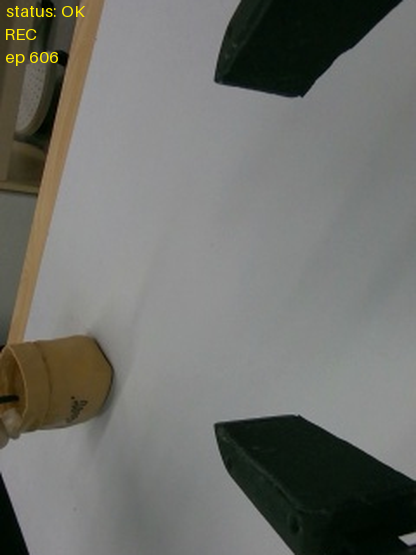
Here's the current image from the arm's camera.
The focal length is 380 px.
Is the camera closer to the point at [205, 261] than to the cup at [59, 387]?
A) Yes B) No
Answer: A) Yes
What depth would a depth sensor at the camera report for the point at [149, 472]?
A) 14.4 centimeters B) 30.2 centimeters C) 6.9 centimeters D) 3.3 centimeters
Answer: B) 30.2 centimeters
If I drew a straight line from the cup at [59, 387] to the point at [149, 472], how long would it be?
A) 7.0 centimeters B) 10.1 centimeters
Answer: B) 10.1 centimeters
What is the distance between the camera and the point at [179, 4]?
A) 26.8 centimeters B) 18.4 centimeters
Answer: A) 26.8 centimeters
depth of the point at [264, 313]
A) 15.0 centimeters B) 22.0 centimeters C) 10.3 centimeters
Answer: B) 22.0 centimeters
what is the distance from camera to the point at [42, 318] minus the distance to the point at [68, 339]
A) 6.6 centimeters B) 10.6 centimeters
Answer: B) 10.6 centimeters
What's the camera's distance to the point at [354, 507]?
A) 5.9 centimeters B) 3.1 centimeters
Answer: A) 5.9 centimeters
